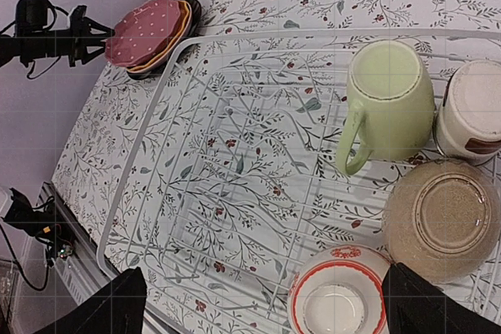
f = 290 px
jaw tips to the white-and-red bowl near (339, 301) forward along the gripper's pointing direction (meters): 0.05
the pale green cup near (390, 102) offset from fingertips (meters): 0.09 to the right, 0.03 up, 0.12 forward
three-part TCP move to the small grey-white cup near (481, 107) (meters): 0.16 to the right, 0.04 up, 0.10 forward
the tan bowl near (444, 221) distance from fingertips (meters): 0.15
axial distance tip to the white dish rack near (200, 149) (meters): 0.32
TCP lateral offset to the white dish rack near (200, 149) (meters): 0.09 to the left
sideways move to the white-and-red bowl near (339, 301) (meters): 0.06 to the right
